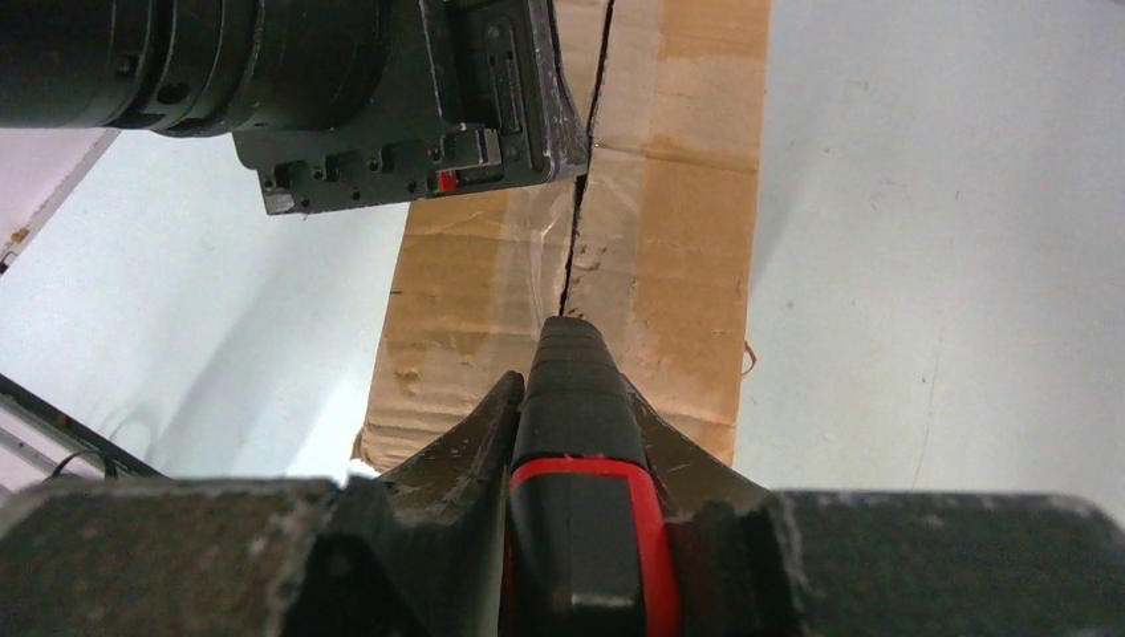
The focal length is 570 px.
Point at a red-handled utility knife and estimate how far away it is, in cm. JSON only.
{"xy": [577, 518], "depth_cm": 7.3}
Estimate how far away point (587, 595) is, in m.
0.065
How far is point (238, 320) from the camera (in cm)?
43.0
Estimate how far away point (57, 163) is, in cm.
46.7
